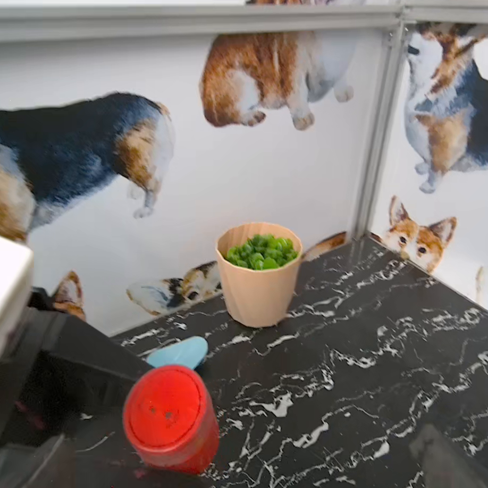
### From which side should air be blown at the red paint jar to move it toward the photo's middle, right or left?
left

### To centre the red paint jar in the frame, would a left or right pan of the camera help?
left

